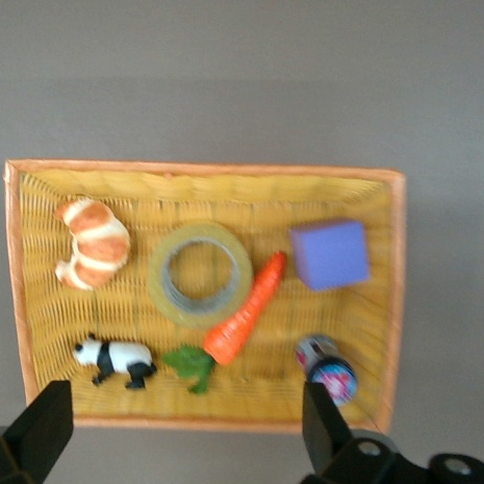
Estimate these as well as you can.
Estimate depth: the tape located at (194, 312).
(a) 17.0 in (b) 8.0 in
(a) 17.0 in
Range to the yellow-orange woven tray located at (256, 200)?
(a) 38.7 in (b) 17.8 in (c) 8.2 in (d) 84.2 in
(b) 17.8 in
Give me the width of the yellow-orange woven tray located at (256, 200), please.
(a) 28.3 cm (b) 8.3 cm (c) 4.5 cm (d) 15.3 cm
(a) 28.3 cm
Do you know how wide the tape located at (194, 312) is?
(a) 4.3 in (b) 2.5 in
(a) 4.3 in
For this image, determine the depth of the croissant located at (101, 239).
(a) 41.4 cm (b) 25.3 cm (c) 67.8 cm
(a) 41.4 cm
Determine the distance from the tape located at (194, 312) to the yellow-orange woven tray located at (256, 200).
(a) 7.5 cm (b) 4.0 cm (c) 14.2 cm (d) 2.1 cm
(c) 14.2 cm
